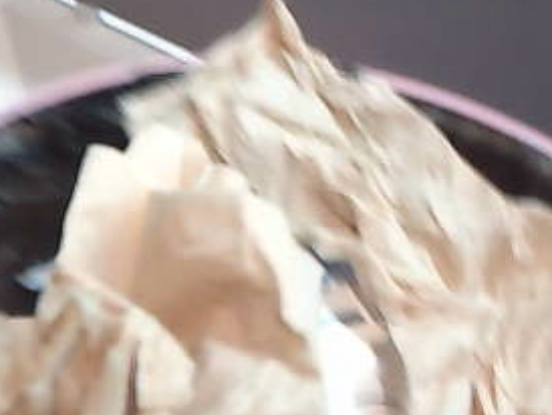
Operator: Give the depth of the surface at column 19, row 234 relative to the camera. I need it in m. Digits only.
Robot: 0.263
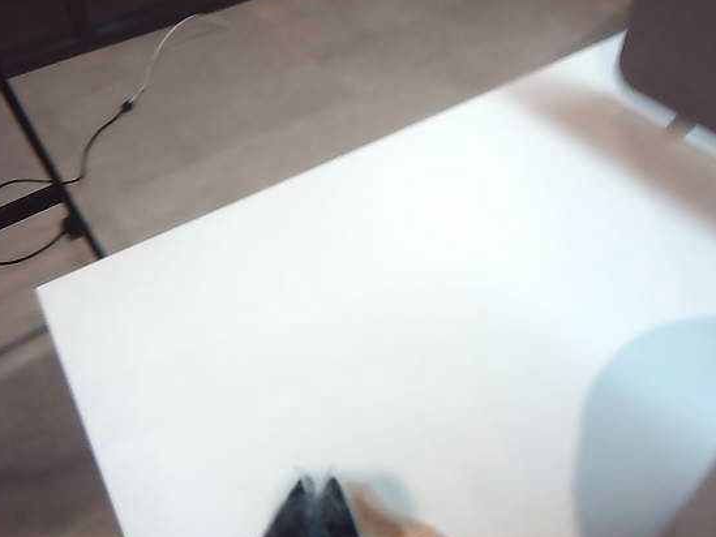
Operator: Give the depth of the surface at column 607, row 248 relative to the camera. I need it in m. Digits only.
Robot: 0.575
